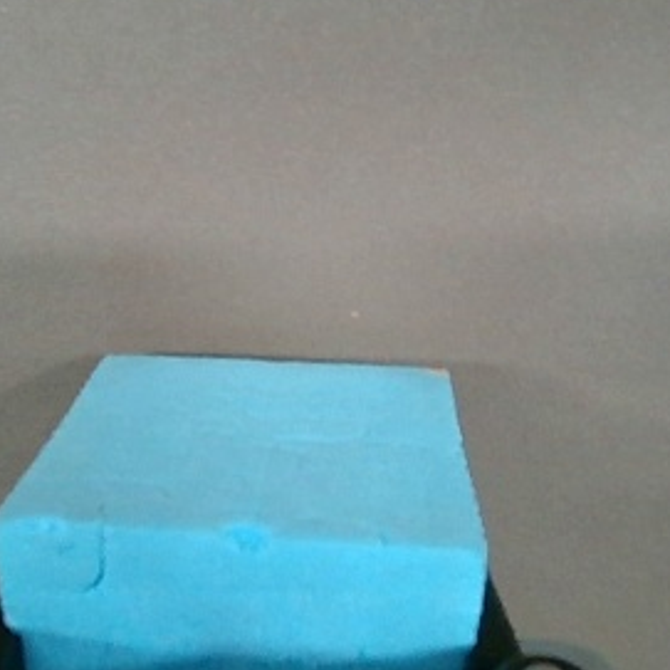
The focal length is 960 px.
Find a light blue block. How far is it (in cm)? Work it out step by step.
Position in the image: (243, 547)
Edges: (1, 594), (480, 594)
Apparent size = 480 − 1 = 479 px
Real size ≈ 5.8 cm
Distance = focal length × real size ÷ apparent size = 960 × 5.8 ÷ 479 = 11.6 cm
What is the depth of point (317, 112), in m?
0.173
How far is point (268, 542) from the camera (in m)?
0.111
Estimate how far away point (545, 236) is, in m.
0.179
